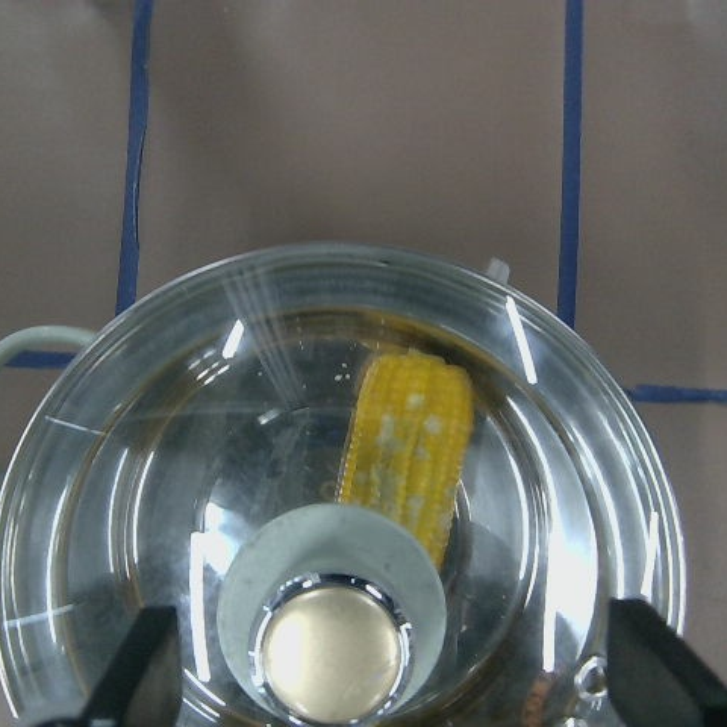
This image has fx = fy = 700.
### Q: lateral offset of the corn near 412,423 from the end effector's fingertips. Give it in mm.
Close to 19 mm to the right.

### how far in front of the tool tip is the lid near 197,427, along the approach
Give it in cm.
About 16.3 cm along the axis.

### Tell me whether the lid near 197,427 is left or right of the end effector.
Left, that's it.

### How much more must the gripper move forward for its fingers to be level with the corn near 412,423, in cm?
Estimated 13.0 cm.

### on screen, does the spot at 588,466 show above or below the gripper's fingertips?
The spot at 588,466 appears above the gripper's fingertips in the picture.

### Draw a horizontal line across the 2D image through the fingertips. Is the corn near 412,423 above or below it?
In the 2D image, the corn near 412,423 is above the fingertips.

